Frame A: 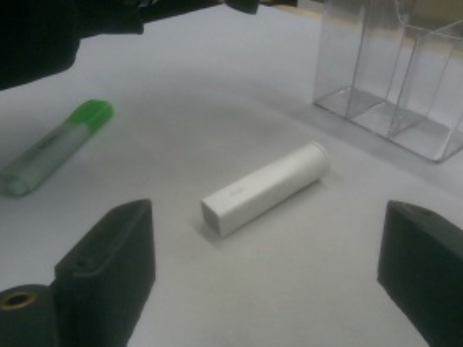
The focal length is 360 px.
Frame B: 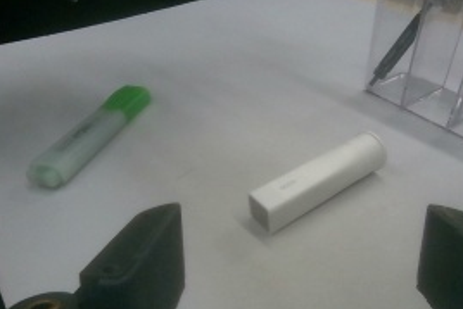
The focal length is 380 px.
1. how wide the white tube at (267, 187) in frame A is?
2.3 centimetres
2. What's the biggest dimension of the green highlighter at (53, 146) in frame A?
11.7 centimetres
